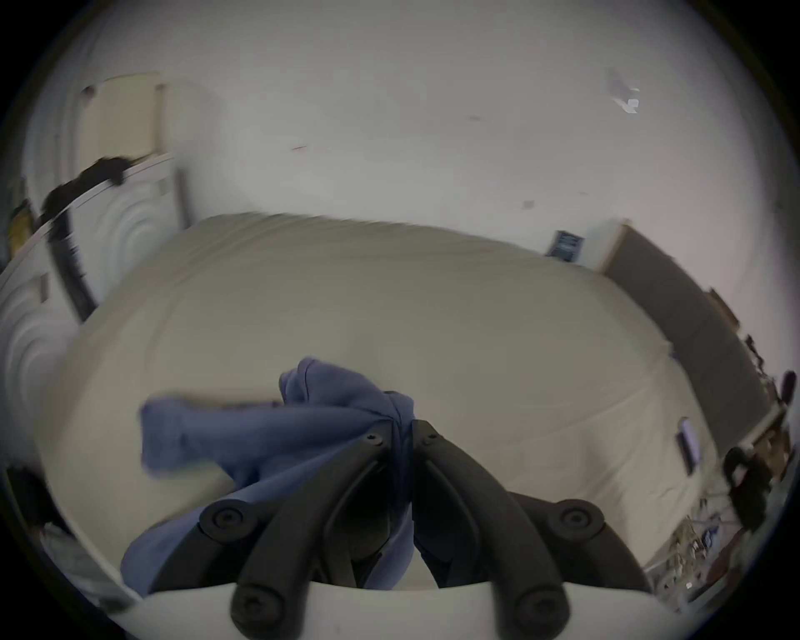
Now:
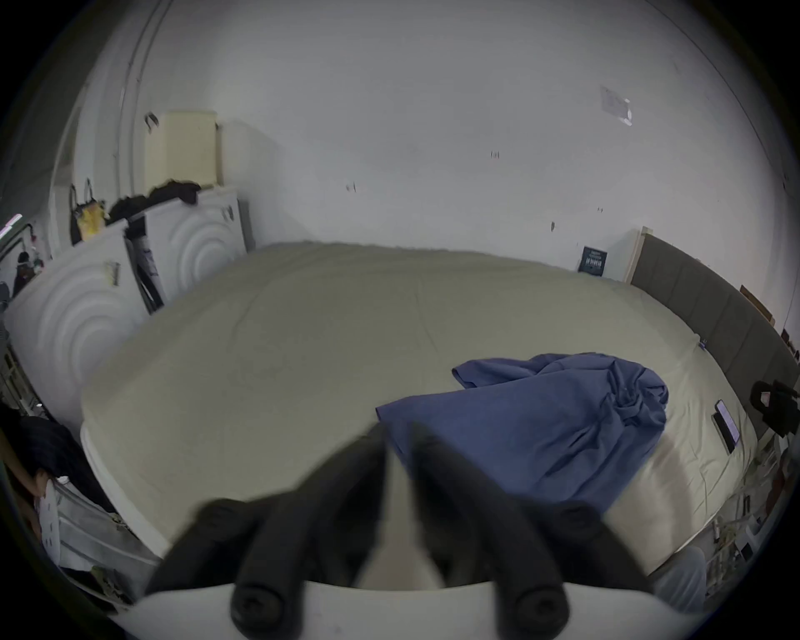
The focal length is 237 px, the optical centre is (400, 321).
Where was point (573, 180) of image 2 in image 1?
[557, 158]
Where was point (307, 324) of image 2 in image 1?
[217, 345]
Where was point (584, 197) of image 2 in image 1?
[567, 178]
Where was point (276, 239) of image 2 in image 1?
[215, 211]
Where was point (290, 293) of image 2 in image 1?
[206, 297]
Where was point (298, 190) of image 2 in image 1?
[238, 155]
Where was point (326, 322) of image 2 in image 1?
[236, 341]
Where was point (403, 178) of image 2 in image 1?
[355, 140]
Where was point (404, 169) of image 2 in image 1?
[357, 129]
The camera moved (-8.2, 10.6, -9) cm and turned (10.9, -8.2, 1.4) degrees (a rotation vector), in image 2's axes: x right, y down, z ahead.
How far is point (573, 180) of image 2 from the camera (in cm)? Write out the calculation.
Match in image 1: (557, 158)
Lens distortion: too large to triangulate
Depth by eye ≈ 79.3 cm
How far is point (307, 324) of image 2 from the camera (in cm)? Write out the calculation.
Match in image 1: (217, 345)
Lens distortion: too large to triangulate
Depth by eye ≈ 44.4 cm
